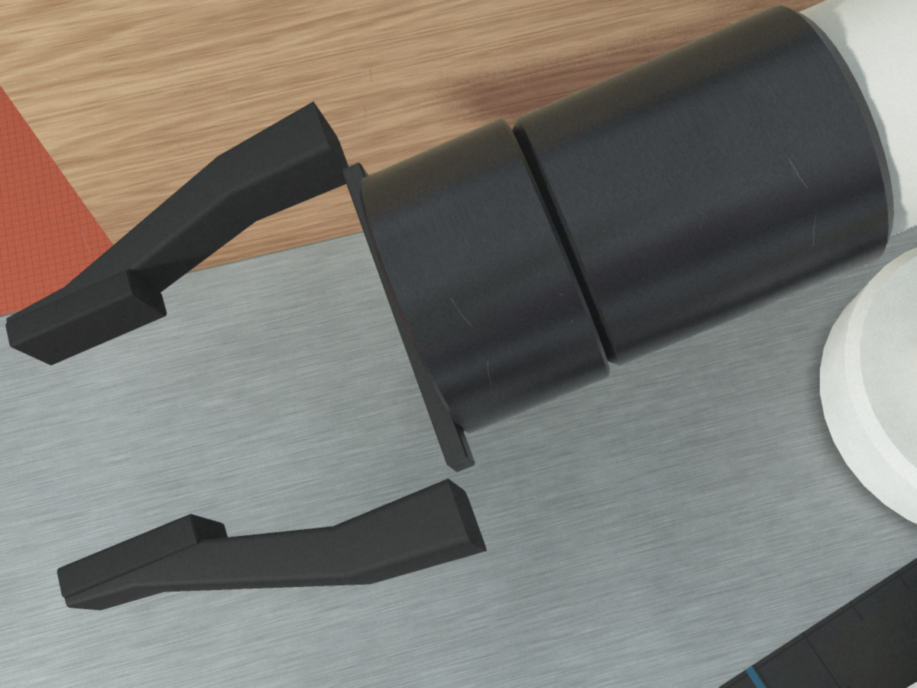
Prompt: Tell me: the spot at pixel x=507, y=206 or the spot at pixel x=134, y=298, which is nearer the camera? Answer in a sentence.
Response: The spot at pixel x=507, y=206 is closer to the camera.

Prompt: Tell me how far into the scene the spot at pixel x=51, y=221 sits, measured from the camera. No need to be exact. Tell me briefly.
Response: 45 inches from the camera.

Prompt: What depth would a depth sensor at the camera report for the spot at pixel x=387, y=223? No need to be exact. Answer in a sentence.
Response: The camera is 10 inches from the spot at pixel x=387, y=223.

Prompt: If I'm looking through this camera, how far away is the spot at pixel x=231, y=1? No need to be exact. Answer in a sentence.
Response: I'd say 23 inches.

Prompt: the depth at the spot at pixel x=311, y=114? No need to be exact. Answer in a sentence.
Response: The depth is 12 inches.

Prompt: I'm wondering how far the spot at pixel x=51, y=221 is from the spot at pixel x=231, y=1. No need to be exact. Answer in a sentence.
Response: I'd say 26 inches.

